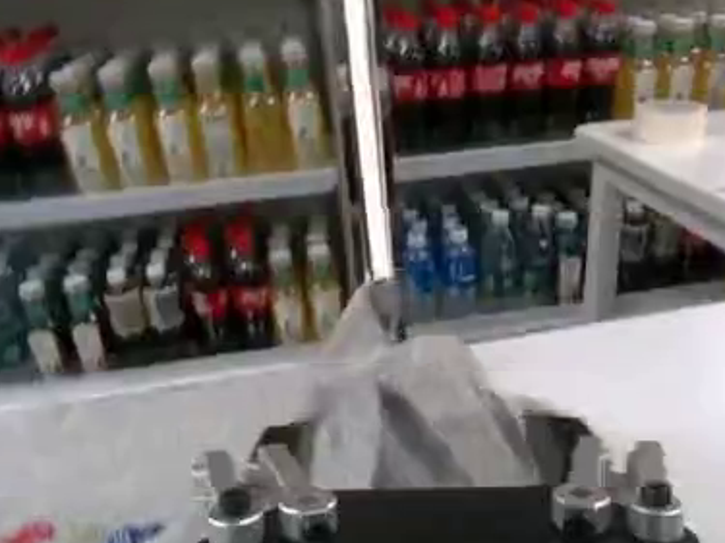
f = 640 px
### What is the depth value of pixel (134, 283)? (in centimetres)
117.0cm.

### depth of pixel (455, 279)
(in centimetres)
120.8cm.

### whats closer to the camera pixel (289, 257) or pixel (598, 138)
Pixel (598, 138).

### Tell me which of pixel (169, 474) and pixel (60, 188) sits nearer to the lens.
Pixel (169, 474).

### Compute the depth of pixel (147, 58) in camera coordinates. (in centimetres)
115.0cm.

